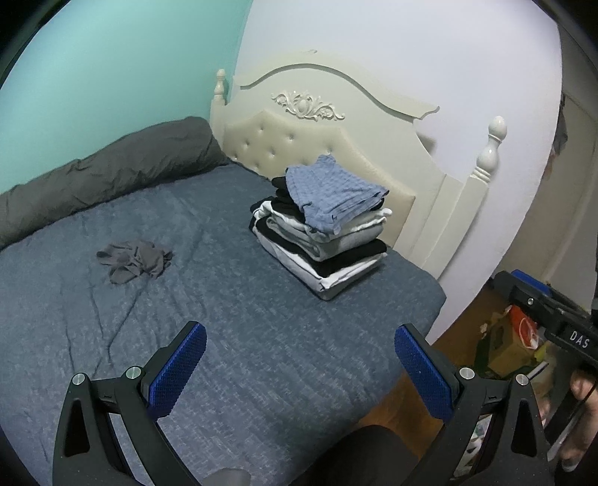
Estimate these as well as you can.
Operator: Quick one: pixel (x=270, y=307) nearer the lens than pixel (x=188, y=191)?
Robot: Yes
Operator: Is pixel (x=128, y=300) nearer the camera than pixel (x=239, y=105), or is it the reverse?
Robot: Pixel (x=128, y=300)
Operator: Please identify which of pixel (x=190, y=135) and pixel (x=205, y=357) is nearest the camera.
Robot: Pixel (x=205, y=357)
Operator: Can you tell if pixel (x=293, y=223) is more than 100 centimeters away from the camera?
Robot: No
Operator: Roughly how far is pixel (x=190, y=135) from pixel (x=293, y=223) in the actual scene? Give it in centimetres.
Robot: ~82.5 centimeters
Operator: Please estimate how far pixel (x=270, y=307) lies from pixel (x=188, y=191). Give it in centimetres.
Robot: ~69.2 centimeters
